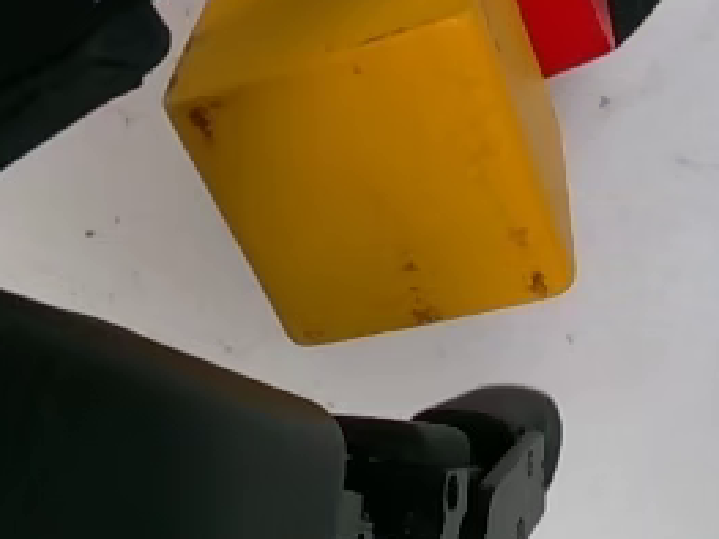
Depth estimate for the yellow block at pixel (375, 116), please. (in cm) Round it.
14
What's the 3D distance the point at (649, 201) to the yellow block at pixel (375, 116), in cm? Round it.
14
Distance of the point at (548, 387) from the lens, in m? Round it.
0.31
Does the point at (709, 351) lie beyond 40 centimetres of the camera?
No
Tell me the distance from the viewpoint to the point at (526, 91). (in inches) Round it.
6
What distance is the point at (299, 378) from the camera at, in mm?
320
